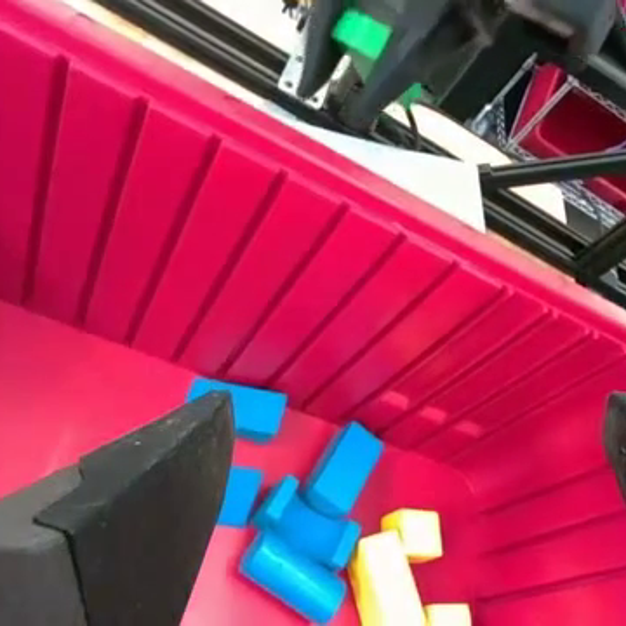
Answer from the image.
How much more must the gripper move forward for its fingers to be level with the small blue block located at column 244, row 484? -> 20.1 centimeters
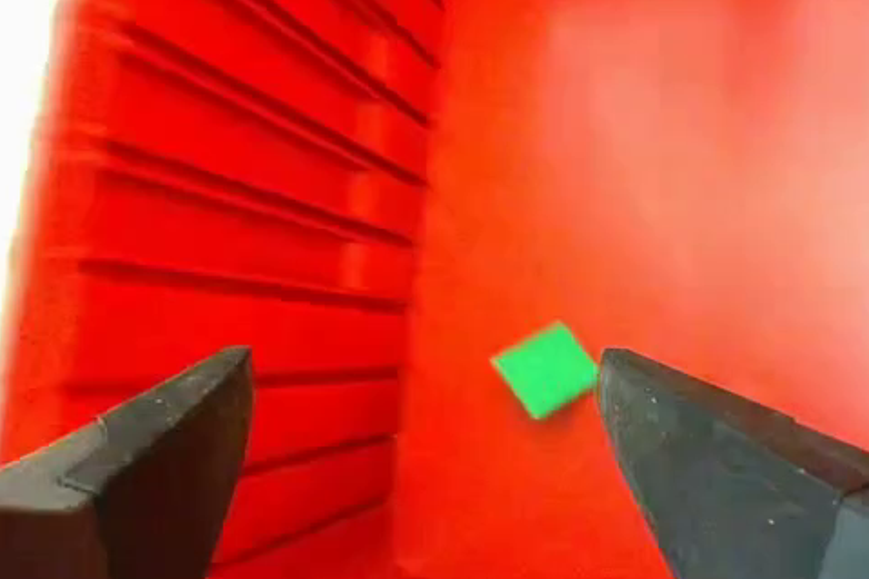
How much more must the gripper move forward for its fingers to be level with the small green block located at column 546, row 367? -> 13.4 centimeters
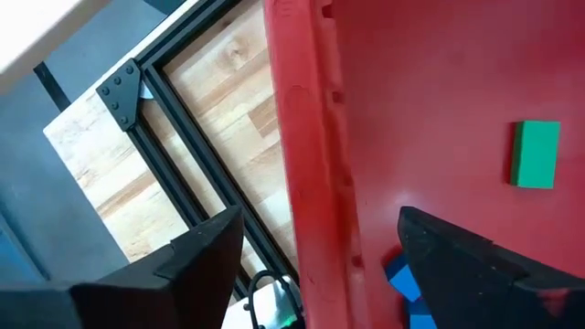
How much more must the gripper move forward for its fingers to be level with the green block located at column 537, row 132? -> 16.7 centimeters
